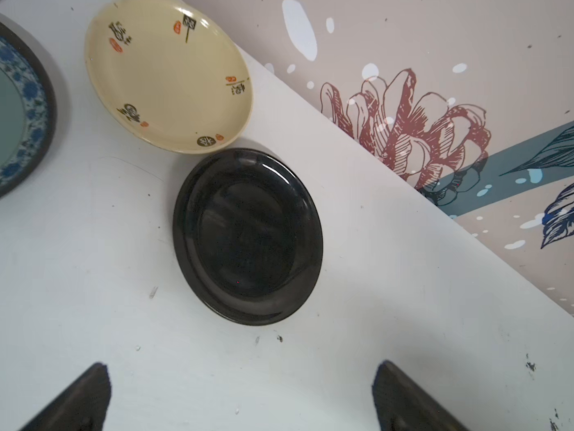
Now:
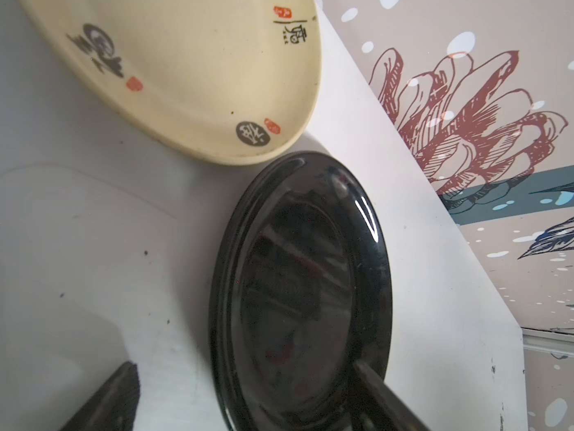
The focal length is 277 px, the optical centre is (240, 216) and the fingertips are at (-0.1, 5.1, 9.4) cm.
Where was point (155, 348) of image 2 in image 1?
[151, 237]
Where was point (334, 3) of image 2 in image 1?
[280, 63]
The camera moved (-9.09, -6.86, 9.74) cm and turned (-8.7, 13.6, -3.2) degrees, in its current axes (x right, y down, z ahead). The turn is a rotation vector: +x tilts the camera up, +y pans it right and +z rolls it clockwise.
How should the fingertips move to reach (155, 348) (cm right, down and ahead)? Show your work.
Match in image 1: (151, 237)
Lens distortion: small
Without the rotation = (151, 237) rotated by (8.7, -13.6, 3.2) degrees = (71, 187)
Disparity in y = 187 - 348 = -161 px
Pixels from centre = 187 - 216 = -29 px
Depth = (focal length * move down - pixels from centre * move ahead) / disparity = (277 * (-6.86) - (-29) * 9.74) / (-161) = (-1900.22 - (-282.46)) / (-161) = -1617.76 / (-161) = 10.0 cm
Right of the camera ~ -3.1 cm
Down from the camera ~ 4.5 cm
From the fingertips = (right, down, depth) - fingertips = (-3.1, 4.5, 10.0) - (-0.1, 5.1, 9.4) = (-3.0, -0.6, 0.6) cm
Would closing now pinch that exact spot? maybe
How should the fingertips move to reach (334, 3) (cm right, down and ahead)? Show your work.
Match in image 1: (280, 63)
Lens distortion: small
Without the rotation = (280, 63) rotated by (8.7, -13.6, 3.2) degrees = (225, 5)
Disparity in x = 225 - 334 = -109 px
Pixels from centre = 225 - 240 = -15 px
Depth = (focal length * move right - pixels from centre * move ahead) / disparity = (277 * (-9.09) - (-15) * 9.74) / (-109) = (-2517.93 - (-146.1)) / (-109) = -2371.83 / (-109) = 21.8 cm
Right of the camera ~ 7.4 cm
Down from the camera ~ -15.8 cm
From the fingertips = (right, down, depth) - fingertips = (7.4, -15.8, 21.8) - (-0.1, 5.1, 9.4) = (7.5, -20.9, 12.4) cm
Would closing now pinch that exact spot? no
